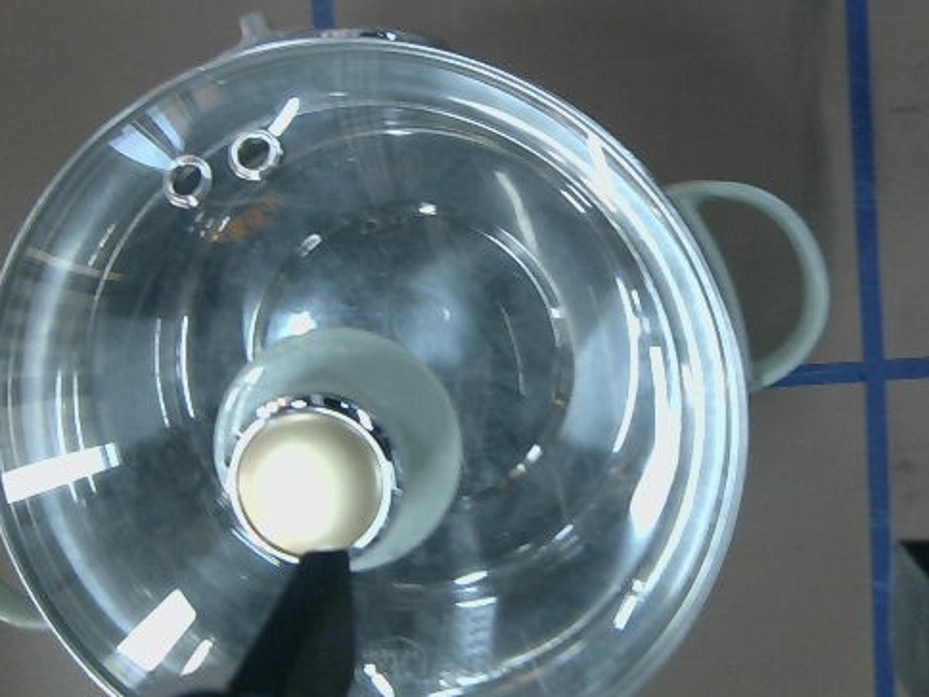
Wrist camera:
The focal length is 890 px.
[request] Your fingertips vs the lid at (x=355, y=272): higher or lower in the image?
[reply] In the image, the fingertips appear lower than the lid at (x=355, y=272).
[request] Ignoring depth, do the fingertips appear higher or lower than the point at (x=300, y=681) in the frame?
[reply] In the frame, the fingertips appear higher than the point at (x=300, y=681).
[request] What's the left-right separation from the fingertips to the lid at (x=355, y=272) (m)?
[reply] About 0.088 m left, I think.
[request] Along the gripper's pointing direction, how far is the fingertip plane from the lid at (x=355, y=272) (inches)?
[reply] 7.4 in from the fingertips.
